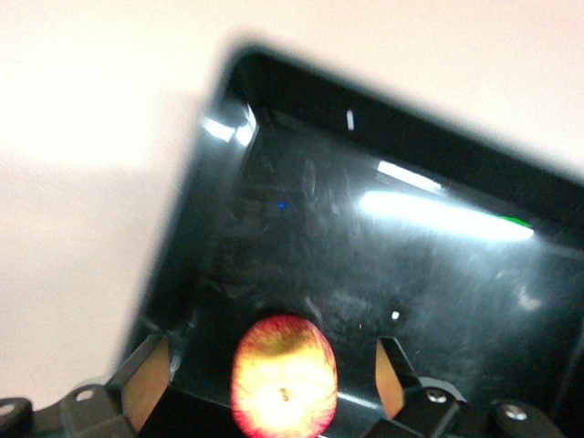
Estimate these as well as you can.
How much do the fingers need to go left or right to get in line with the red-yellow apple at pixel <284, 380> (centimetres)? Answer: 0.4 cm right
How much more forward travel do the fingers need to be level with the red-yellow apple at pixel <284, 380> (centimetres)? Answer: Approximately 3.8 cm
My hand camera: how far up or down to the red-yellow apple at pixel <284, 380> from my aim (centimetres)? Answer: 3.3 cm down
